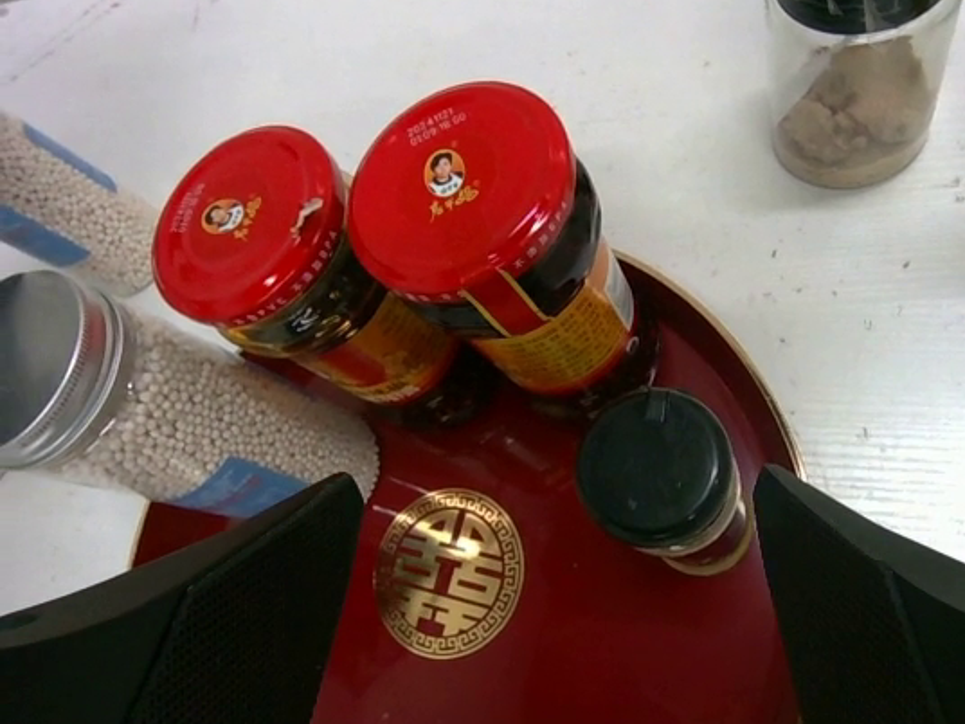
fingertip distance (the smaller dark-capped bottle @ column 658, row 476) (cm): 3.6
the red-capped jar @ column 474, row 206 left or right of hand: left
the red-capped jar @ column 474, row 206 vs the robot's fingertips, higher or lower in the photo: higher
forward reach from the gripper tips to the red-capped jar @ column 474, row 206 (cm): 7.4
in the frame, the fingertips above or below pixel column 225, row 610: above
